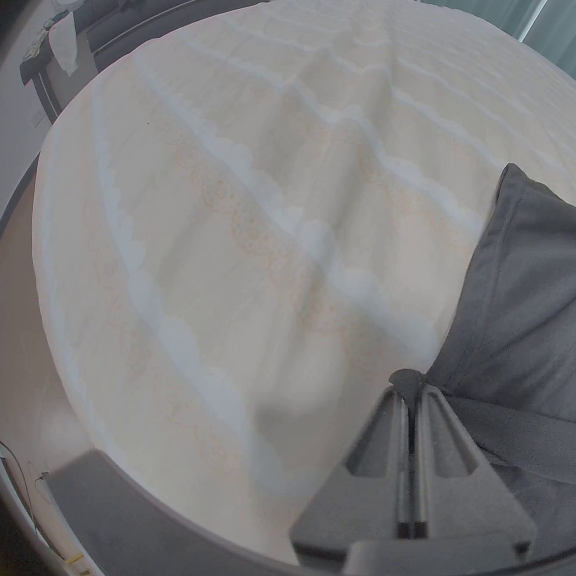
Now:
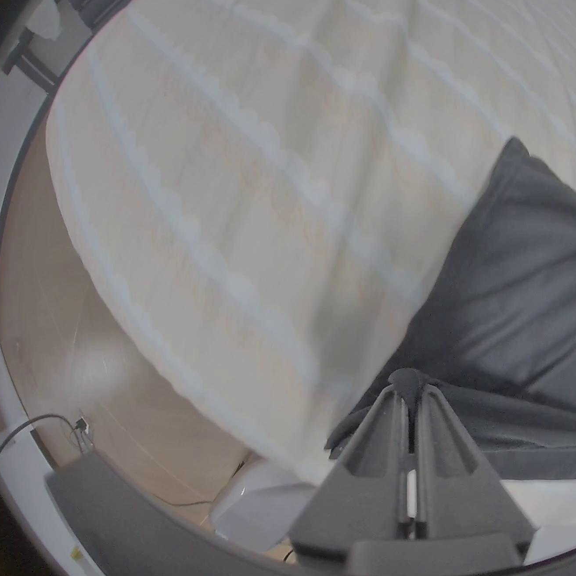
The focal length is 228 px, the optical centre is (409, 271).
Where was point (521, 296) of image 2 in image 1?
[561, 335]
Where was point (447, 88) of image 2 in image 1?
[434, 125]
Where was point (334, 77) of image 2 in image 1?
[319, 111]
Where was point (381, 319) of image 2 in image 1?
[378, 389]
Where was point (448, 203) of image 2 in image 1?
[454, 229]
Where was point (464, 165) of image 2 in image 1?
[464, 191]
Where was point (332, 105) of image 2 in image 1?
[315, 133]
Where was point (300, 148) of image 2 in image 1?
[275, 170]
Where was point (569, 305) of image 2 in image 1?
out of view
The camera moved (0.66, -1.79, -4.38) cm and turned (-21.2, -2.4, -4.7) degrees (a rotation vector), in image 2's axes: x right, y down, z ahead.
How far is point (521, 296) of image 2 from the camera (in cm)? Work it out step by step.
Match in image 1: (561, 335)
Lens distortion: too large to triangulate
Depth ≈ 16.3 cm
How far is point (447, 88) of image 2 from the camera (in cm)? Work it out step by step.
Match in image 1: (434, 125)
Lens distortion: too large to triangulate
Depth ≈ 15.2 cm
